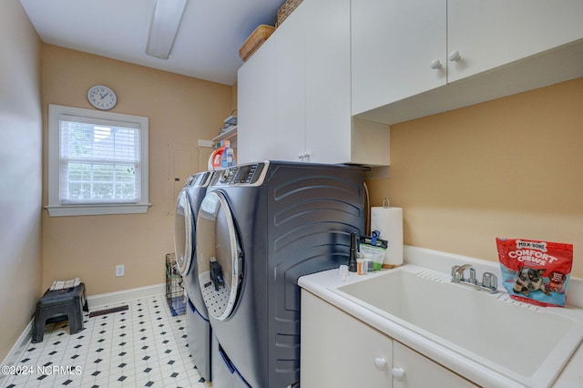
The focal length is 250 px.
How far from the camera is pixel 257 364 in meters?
1.08

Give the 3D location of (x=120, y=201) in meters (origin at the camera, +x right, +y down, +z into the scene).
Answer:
(-1.97, 0.09, 2.94)

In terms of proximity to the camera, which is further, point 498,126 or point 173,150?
point 173,150

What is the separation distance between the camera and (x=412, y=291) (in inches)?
49.3

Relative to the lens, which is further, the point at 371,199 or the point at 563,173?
the point at 371,199

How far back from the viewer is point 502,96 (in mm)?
1082

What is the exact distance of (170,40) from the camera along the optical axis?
2.45 meters

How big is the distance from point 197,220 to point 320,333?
1019 mm

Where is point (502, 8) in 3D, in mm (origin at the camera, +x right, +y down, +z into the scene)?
(653, -574, 787)

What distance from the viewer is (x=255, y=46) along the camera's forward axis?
7.11 ft

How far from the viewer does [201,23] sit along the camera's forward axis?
2242 mm

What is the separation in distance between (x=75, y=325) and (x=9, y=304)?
61 centimetres

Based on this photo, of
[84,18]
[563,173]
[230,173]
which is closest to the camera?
[563,173]

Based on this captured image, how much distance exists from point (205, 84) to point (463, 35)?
10.7ft

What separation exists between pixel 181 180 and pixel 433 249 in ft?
9.72

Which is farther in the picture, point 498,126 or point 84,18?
point 84,18

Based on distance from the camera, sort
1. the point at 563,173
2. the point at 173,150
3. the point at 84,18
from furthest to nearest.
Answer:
the point at 173,150
the point at 84,18
the point at 563,173

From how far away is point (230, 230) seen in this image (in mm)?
1169

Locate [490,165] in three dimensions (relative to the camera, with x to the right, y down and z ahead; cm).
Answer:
(88, -13, 113)

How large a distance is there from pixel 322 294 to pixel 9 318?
7.73 ft

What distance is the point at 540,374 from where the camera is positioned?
560mm

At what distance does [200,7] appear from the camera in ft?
6.72

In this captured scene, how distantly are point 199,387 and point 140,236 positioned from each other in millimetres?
1985
